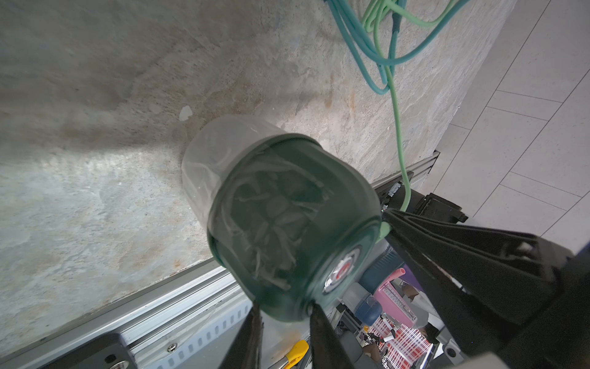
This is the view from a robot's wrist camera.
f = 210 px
From where the camera stands, is the point at <108, 123> or the point at <376, 43> closer?
point at <108, 123>
How far away does the point at <145, 74> sit from the point where this was shot, in millimeters?
100
How far do you reckon the point at <145, 74> is from the point at <476, 305>, in millimeters?
200
How far is the point at <480, 254> from where the picture was taken, in millimeters?
110
Tell me how far it is between the point at <376, 43> and the point at <107, 269>. Use millimeters.
266
How far is the point at <480, 254> to the point at <222, 48>, in millimeters?
177
